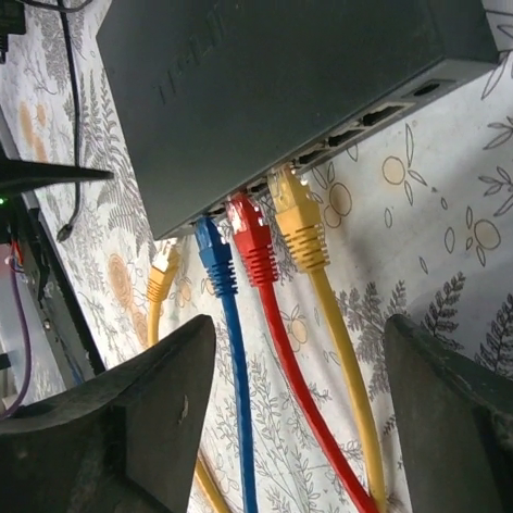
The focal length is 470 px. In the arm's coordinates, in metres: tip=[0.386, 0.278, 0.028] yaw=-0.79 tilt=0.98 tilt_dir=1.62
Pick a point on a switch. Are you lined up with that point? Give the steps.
Switch: pixel (272, 76)
Spot straight below the gripper: (327, 313)
Offset right in the picture: about -0.008 m
Offset up in the picture: about 0.074 m
Picture right, in the arm's axes = (cos(yaw), sin(yaw)) = (cos(-0.79), sin(-0.79)) = (0.704, -0.710)
Picture up, in the arm's axes = (-sin(yaw), cos(yaw)) = (0.710, 0.704)
Move = offset right * picture right + offset up * picture up = -0.008 * (0.704, -0.710) + 0.074 * (0.710, 0.704) = (0.047, 0.058) m
Target = tip + move = (0.386, 0.278) + (0.047, 0.058) = (0.433, 0.336) m
Length of the move = sqrt(0.047^2 + 0.058^2) = 0.075 m
Lined up (within 0.02 m)? 0.075 >= 0.02, so no
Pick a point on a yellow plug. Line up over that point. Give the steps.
Yellow plug: pixel (299, 217)
Spot straight below the gripper: (327, 313)
Offset right in the picture: about -0.007 m
Offset up in the picture: about 0.032 m
Picture right, in the arm's axes = (cos(yaw), sin(yaw)) = (cos(-0.79), sin(-0.79)) = (0.704, -0.710)
Picture up, in the arm's axes = (-sin(yaw), cos(yaw)) = (0.710, 0.704)
Move = offset right * picture right + offset up * picture up = -0.007 * (0.704, -0.710) + 0.032 * (0.710, 0.704) = (0.018, 0.027) m
Target = tip + move = (0.386, 0.278) + (0.018, 0.027) = (0.404, 0.305) m
Length of the move = sqrt(0.018^2 + 0.027^2) = 0.032 m
Lined up before moving (within 0.02 m)? 0.032 >= 0.02, so no
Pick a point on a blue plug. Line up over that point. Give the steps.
Blue plug: pixel (214, 255)
Spot straight below the gripper: (327, 313)
Offset right in the picture: about -0.060 m
Offset up in the picture: about 0.009 m
Picture right, in the arm's axes = (cos(yaw), sin(yaw)) = (cos(-0.79), sin(-0.79)) = (0.704, -0.710)
Picture up, in the arm's axes = (-sin(yaw), cos(yaw)) = (0.710, 0.704)
Move = offset right * picture right + offset up * picture up = -0.060 * (0.704, -0.710) + 0.009 * (0.710, 0.704) = (-0.036, 0.049) m
Target = tip + move = (0.386, 0.278) + (-0.036, 0.049) = (0.350, 0.327) m
Length of the move = sqrt((-0.036)^2 + 0.049^2) = 0.061 m
Lined up before moving (within 0.02 m)? 0.061 >= 0.02, so no
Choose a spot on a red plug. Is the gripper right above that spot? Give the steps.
Red plug: pixel (253, 241)
Spot straight below the gripper: (327, 313)
Offset right in the picture: about -0.034 m
Offset up in the picture: about 0.020 m
Picture right, in the arm's axes = (cos(yaw), sin(yaw)) = (cos(-0.79), sin(-0.79)) = (0.704, -0.710)
Picture up, in the arm's axes = (-sin(yaw), cos(yaw)) = (0.710, 0.704)
Move = offset right * picture right + offset up * picture up = -0.034 * (0.704, -0.710) + 0.020 * (0.710, 0.704) = (-0.010, 0.038) m
Target = tip + move = (0.386, 0.278) + (-0.010, 0.038) = (0.376, 0.316) m
Length of the move = sqrt((-0.010)^2 + 0.038^2) = 0.039 m
Lined up (within 0.02 m)? 0.039 >= 0.02, so no
